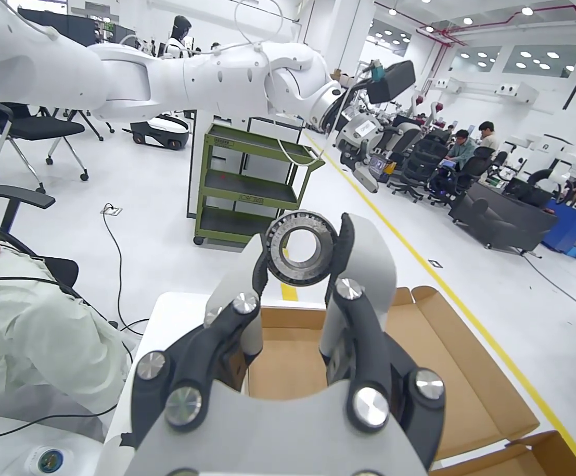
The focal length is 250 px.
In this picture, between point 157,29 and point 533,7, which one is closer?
point 533,7

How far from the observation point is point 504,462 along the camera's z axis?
0.31m

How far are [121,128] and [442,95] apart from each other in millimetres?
6285

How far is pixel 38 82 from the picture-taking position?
253mm

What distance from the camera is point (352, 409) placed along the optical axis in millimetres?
56

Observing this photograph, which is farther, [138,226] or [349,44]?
[349,44]

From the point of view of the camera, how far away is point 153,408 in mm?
64

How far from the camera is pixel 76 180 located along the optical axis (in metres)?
1.96

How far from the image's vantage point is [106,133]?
2.91 metres

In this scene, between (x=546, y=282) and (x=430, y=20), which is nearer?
(x=546, y=282)

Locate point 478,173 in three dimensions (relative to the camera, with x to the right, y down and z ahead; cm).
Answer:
(243.3, -82.6, 305.1)

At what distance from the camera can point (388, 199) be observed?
10.501 feet

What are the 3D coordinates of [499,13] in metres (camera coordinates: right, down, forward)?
(3.898, -4.116, 3.981)

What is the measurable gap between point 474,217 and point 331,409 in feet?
11.15

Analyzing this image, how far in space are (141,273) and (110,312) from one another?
0.28 meters

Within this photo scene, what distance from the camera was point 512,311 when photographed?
1813mm

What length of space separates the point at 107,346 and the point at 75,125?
1.99m
